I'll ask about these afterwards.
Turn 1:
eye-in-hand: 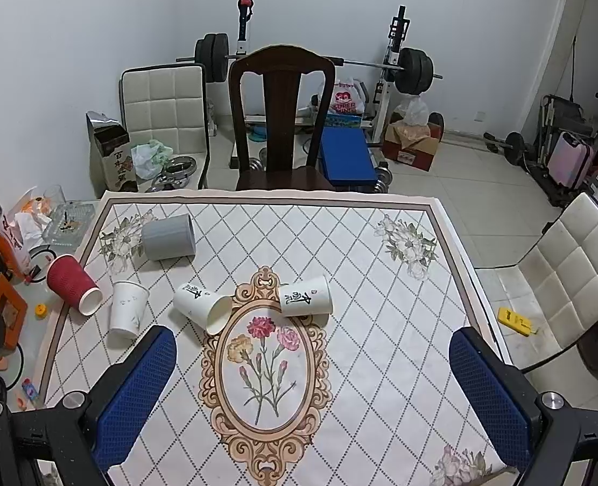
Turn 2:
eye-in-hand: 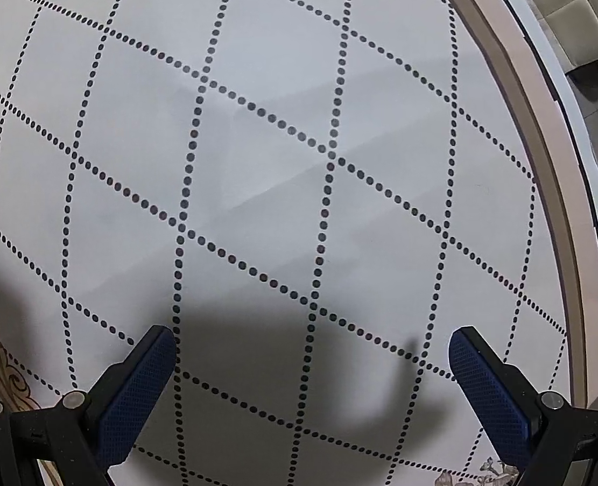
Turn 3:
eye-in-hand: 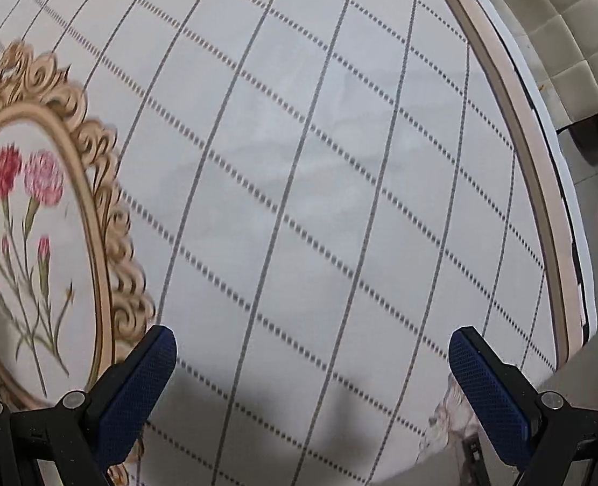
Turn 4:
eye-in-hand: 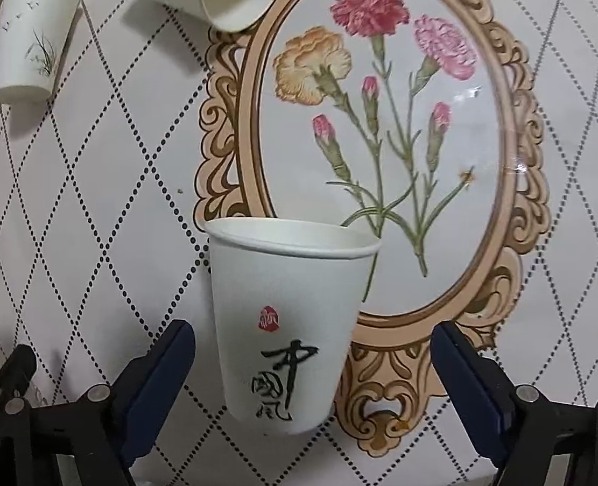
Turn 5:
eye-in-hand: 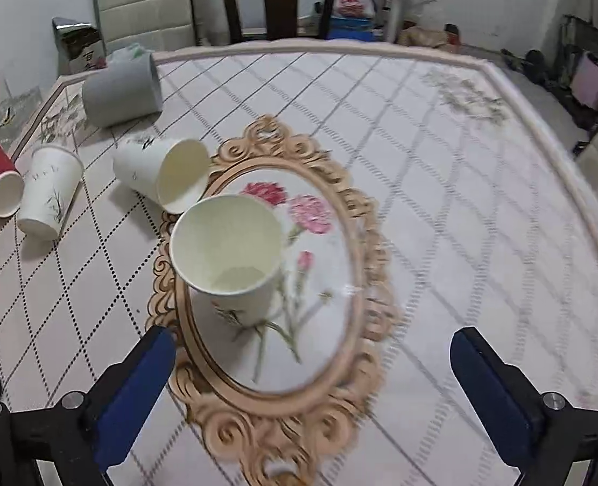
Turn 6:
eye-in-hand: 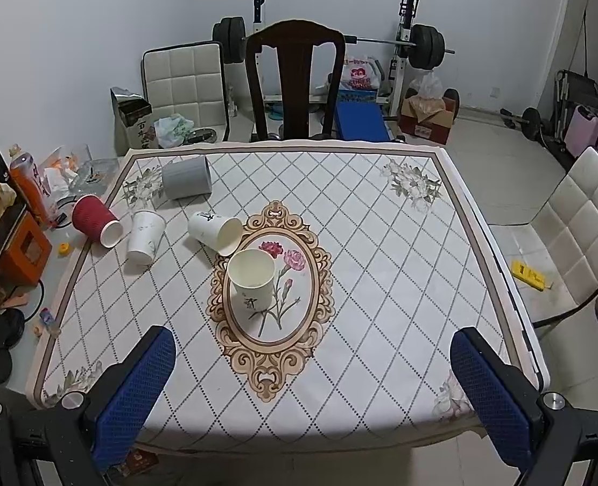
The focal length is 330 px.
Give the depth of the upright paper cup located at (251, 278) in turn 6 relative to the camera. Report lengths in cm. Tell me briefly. It's 48.6 cm away.
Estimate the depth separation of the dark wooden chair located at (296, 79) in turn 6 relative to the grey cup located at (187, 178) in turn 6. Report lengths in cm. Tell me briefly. by 61.9 cm
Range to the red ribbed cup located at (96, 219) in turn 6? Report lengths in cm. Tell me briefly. About 58.4 cm from the camera.
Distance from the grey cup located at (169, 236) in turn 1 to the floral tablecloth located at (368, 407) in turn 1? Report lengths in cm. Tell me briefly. The distance is about 47.1 cm.
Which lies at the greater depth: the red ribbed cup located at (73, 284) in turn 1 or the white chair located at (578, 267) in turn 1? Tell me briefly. Farther: the white chair
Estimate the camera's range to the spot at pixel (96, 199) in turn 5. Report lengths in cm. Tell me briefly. The camera is 32.4 cm from the spot at pixel (96, 199) in turn 5.
